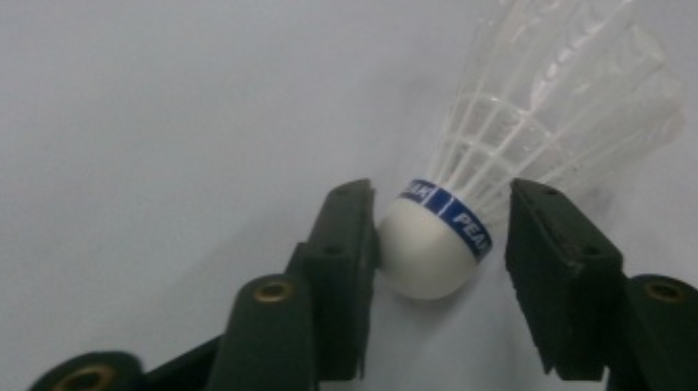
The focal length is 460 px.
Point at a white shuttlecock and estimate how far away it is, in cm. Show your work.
Location: (571, 97)
Opposite edges: (391, 207), (643, 32)
Apparent span = √((643 - 391)² + (207 - 32)²) = 307 px
Actual span ≈ 7.0 cm
Distance from the camera = focal length · actual span / apparent span = 460 · 7.0 / 307 = 10.5 cm
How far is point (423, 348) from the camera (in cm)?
11.0
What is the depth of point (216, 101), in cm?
13.7
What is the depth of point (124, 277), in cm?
10.4
